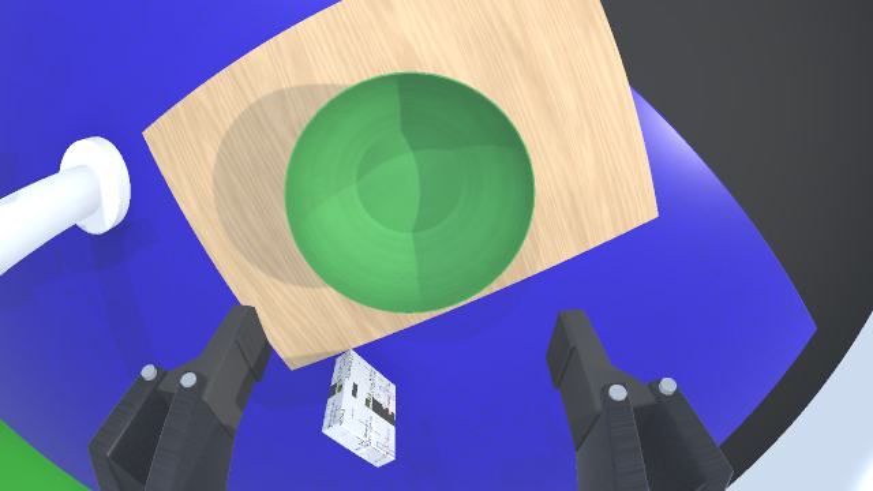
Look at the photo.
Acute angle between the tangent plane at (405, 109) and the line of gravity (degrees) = 52
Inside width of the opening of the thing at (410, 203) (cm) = 15.5
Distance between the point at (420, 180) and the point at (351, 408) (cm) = 18.7
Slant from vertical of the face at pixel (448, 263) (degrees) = 42
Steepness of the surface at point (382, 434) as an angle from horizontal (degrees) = 90
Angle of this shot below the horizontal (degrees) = 67
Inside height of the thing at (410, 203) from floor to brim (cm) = 5.5
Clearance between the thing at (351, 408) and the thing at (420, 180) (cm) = 8.7
